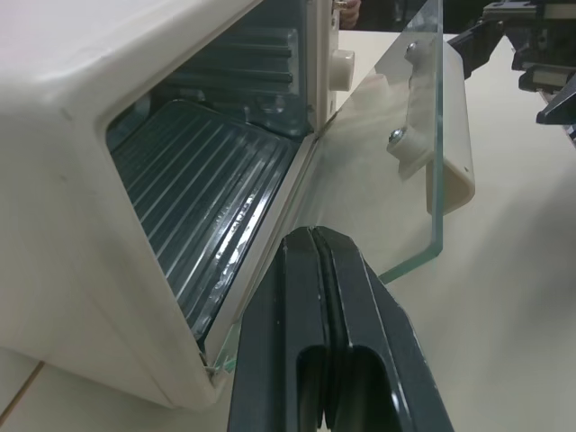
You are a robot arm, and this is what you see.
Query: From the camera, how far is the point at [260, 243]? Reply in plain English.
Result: The camera sees the point at [260, 243] at a depth of 217 mm.
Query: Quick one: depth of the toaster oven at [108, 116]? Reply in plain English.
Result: From the lens, the toaster oven at [108, 116] is about 85 mm away.
